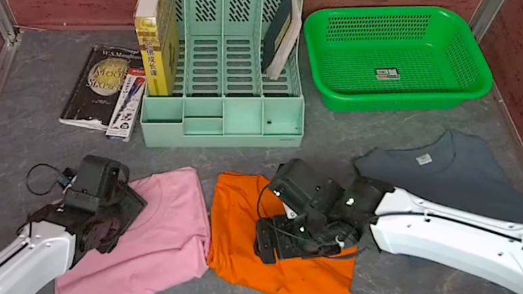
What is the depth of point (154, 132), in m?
0.98
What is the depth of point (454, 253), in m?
0.51
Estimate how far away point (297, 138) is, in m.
1.00
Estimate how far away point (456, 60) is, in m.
1.12
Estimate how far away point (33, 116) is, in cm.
106.5
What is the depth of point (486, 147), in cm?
101.3
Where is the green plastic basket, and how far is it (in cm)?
(361, 60), 117.1 cm
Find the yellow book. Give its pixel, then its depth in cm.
(159, 35), 91.0 cm
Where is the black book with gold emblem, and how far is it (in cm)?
(91, 100), 106.8 cm
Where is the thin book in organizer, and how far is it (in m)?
(283, 36), 1.029 m
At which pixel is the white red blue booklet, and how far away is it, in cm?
(128, 102), 104.8 cm
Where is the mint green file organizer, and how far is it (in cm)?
(240, 38), 120.5 cm
